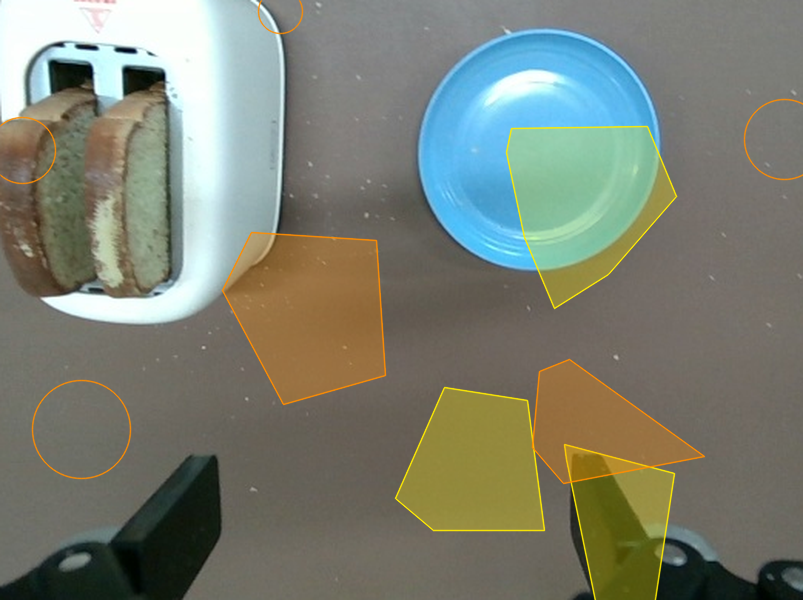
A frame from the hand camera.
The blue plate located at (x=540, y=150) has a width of 199 millimeters.
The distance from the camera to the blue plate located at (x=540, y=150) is 508 millimeters.
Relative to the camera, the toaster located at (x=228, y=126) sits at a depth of 362 millimeters.
